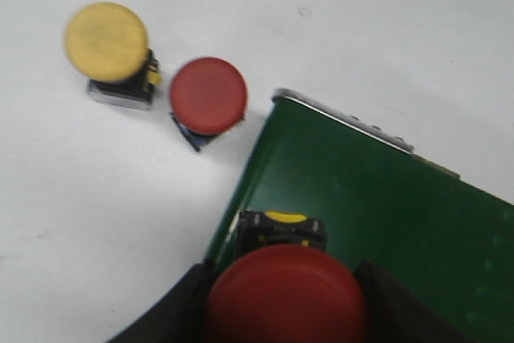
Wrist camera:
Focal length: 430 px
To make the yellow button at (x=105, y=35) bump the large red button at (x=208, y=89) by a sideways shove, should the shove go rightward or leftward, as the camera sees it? rightward
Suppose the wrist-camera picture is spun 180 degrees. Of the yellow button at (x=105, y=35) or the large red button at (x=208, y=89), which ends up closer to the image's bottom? the yellow button
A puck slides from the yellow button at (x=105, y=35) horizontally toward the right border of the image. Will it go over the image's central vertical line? yes
